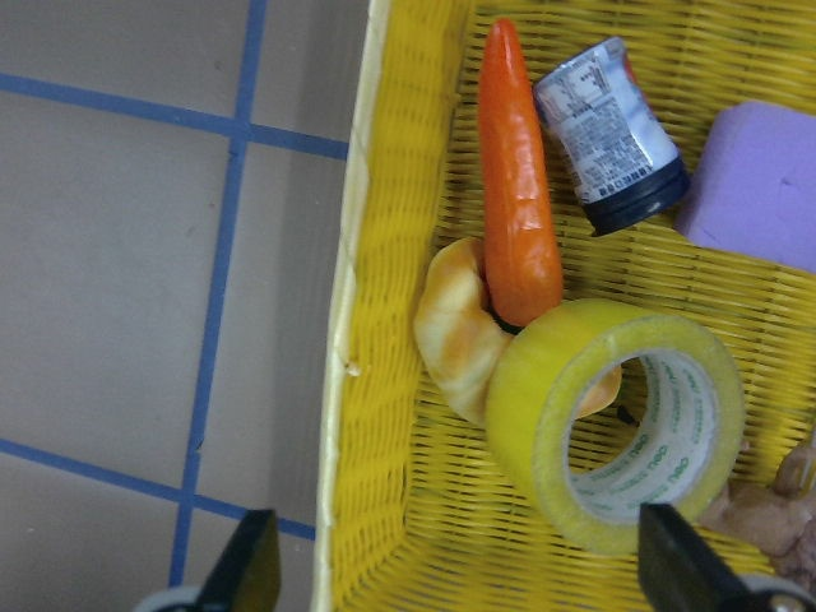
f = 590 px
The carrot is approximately 29 millimeters in width.
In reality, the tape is 107 millimeters wide.
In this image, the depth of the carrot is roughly 279 millimeters.
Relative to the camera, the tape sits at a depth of 283 millimeters.
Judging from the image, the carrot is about 136 millimeters long.
